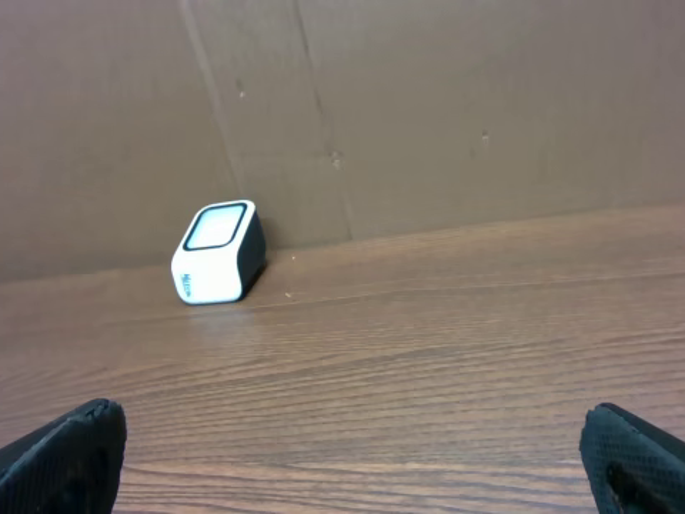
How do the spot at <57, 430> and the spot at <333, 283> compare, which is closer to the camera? The spot at <57, 430>.
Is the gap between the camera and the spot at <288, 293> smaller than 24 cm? No.
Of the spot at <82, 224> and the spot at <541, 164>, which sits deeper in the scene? The spot at <82, 224>.
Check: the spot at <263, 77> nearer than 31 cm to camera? No.
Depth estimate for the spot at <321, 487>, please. 30.4 cm.
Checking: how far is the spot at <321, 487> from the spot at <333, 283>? 28.1 cm.
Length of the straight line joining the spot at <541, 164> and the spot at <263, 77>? 36.7 cm.
